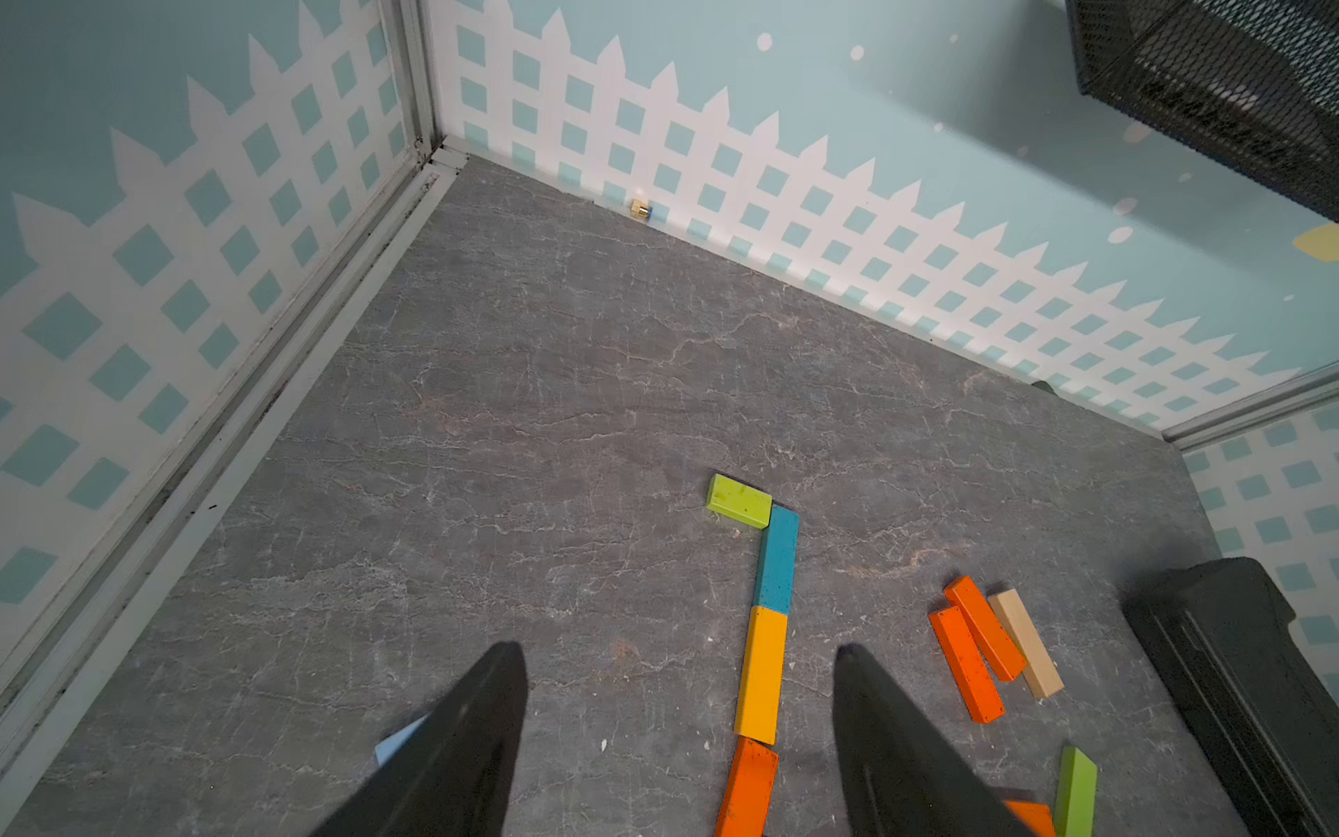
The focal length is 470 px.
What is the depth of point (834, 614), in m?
0.43
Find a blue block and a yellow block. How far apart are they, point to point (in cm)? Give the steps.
Blue block: pixel (774, 585), depth ≈ 41.2 cm
Yellow block: pixel (764, 652), depth ≈ 38.4 cm
Offset in the image plane ≈ 4.4 cm
Depth offset = 41.2 − 38.4 = 2.8 cm
Distance = √(offset in the image plane² + depth offset²) = √(4.4² + 2.8²) = 5.2 cm
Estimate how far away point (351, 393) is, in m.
0.39
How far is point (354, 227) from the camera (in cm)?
50.4
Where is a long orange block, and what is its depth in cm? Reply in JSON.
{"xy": [983, 702], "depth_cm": 42.5}
